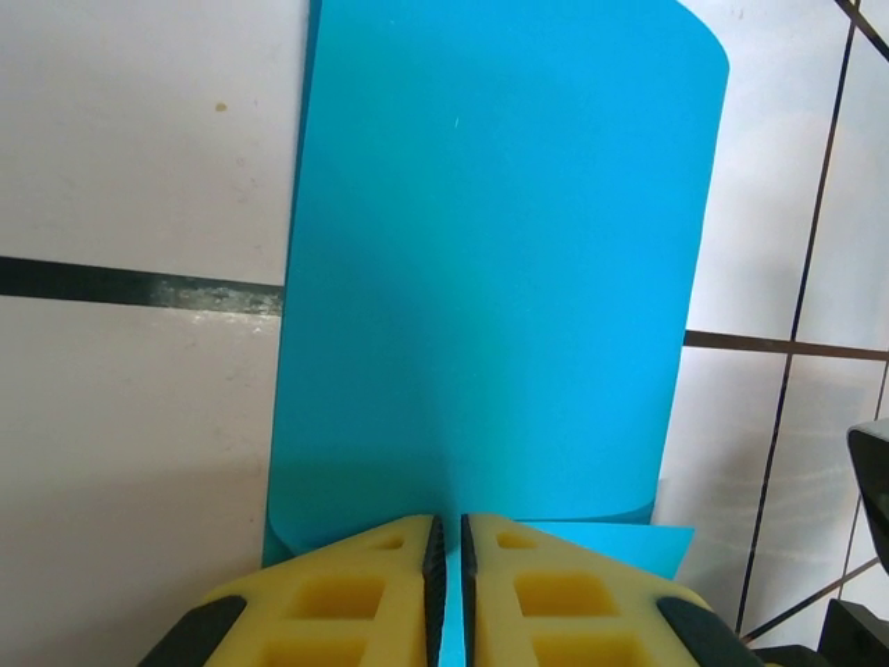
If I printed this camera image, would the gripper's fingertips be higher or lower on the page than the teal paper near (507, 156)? The gripper's fingertips are lower in the camera image.
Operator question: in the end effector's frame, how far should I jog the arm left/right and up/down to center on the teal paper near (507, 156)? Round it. You'd move 1 cm to the right and 6 cm up.
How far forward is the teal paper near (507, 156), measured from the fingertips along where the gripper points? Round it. 3 cm along the approach axis.
